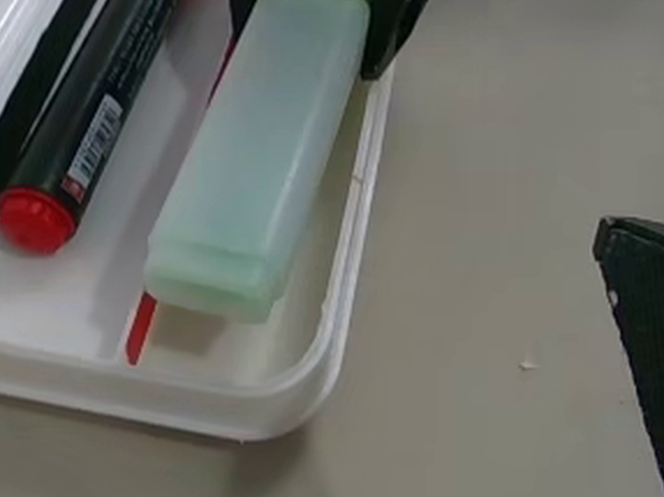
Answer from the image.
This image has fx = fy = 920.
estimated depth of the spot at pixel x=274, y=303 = 172 mm
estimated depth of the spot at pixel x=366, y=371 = 183 mm
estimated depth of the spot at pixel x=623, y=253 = 103 mm
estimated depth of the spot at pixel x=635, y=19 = 257 mm
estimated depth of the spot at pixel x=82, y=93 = 205 mm
